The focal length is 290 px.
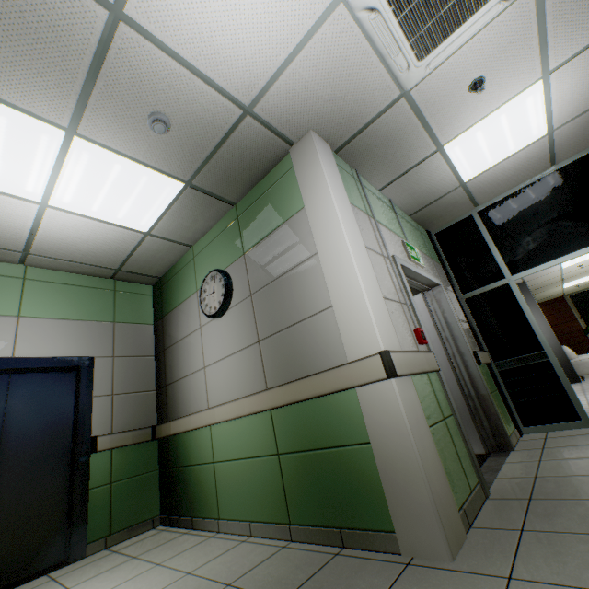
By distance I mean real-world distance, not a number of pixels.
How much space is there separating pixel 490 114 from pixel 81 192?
167 inches

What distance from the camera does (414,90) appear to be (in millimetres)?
2639

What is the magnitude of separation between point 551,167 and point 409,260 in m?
2.72

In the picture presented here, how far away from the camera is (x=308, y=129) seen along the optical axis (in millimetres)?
2771

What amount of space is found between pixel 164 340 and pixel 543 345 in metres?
5.24

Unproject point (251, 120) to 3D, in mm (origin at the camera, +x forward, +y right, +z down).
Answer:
(2568, -373, -1521)

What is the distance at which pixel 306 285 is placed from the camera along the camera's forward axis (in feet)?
8.43

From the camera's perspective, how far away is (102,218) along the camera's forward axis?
3.25 meters

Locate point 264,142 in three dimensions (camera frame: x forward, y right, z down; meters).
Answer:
(2.80, -0.28, -1.45)

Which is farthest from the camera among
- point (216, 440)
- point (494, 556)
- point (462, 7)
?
point (216, 440)

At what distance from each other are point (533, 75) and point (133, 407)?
18.9 ft

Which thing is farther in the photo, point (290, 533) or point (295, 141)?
point (295, 141)

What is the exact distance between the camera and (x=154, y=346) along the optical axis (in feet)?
14.6

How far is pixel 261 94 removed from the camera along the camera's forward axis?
2.40m

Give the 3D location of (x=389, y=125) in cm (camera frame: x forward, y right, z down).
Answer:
(293, 95, -168)

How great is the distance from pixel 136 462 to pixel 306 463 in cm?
262

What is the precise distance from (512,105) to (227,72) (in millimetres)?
2866

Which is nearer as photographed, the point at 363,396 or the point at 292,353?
the point at 363,396

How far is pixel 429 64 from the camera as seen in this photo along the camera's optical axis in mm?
2396

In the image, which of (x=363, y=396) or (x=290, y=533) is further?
(x=290, y=533)

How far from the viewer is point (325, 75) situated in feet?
7.72

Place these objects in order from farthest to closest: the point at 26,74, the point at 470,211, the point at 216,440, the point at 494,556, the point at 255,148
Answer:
the point at 470,211 > the point at 216,440 > the point at 255,148 > the point at 26,74 > the point at 494,556

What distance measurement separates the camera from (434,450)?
1933 mm
